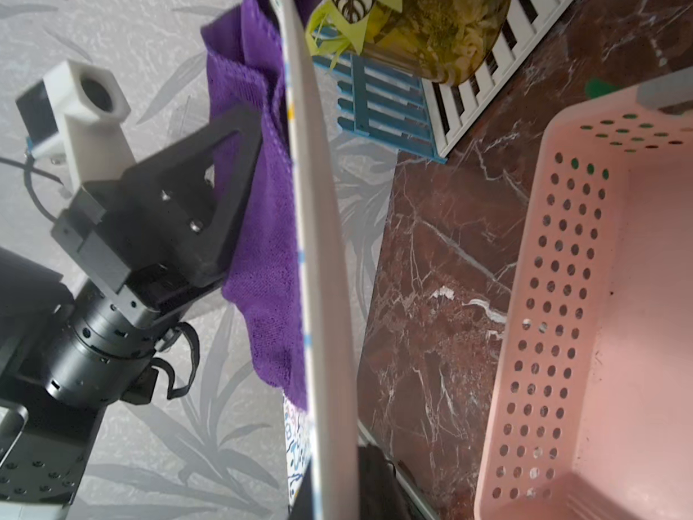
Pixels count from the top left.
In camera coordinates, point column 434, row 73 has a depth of 49.5 cm.
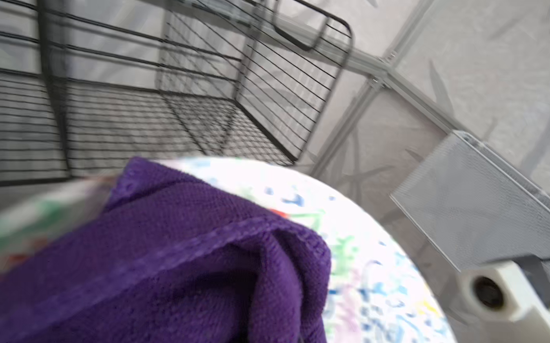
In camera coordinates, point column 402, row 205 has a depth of 57.5 cm.
